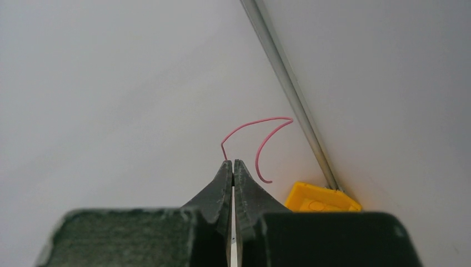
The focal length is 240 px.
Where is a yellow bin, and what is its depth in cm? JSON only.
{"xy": [311, 198], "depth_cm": 73.1}
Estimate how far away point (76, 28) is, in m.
0.398
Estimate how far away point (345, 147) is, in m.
0.487
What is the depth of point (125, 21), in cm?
40.8
